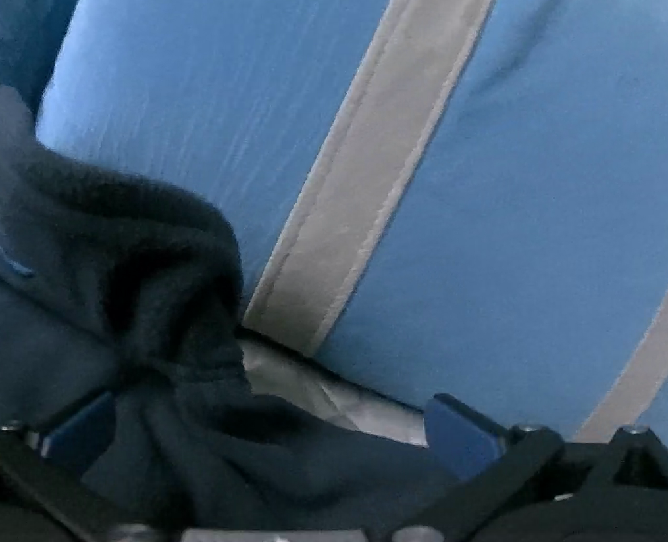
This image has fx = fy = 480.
Give an estimate of the distance between the surface at x=411, y=485 and the surface at x=353, y=93. (in mm) No need to be exact.
Answer: My estimate is 177 mm.
Work out how far the surface at x=295, y=439 is from the camera's viewpoint. (in mm) No need to be exact.
Answer: I'd estimate 200 mm.
Checking: how far is the surface at x=561, y=383 from the surface at x=295, y=439, in mm? No need to be exact.
Answer: approx 167 mm
How far is the surface at x=259, y=87 from where the picture was taken, in mm? No need to be exact.
Answer: Its depth is about 219 mm.
I'd like to know which is nearer the camera: the surface at x=214, y=462 or the surface at x=353, y=93.
Answer: The surface at x=214, y=462 is nearer the lens.
What is the depth value of the surface at x=411, y=485, in mm? No need to be exact.
Answer: It's about 193 mm away.
